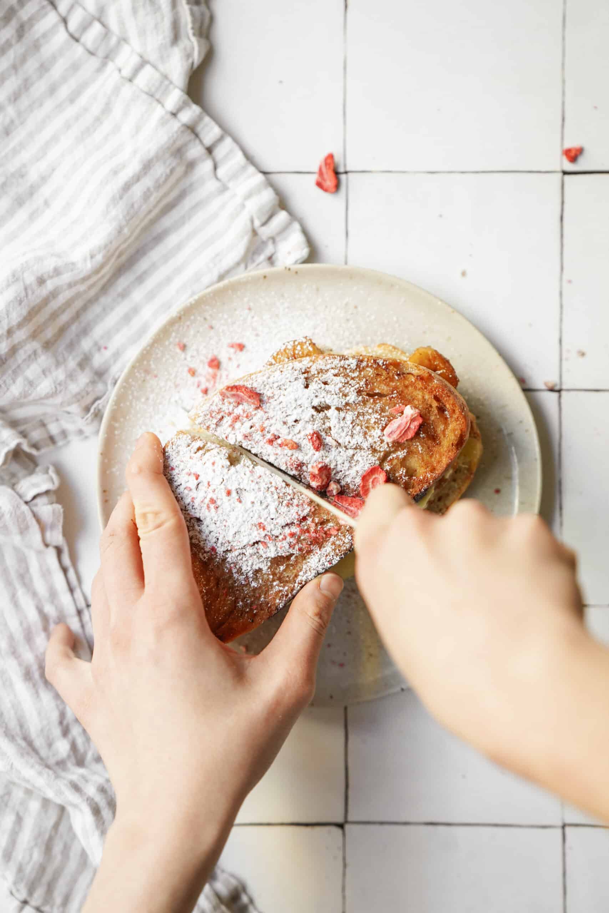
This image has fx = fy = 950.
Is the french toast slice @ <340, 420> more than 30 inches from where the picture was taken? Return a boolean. false
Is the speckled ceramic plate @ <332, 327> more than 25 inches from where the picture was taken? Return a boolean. false
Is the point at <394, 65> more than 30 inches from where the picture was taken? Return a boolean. false
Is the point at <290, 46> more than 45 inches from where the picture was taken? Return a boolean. false
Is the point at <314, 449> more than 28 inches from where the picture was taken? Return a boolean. false
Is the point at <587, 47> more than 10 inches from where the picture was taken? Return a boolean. true
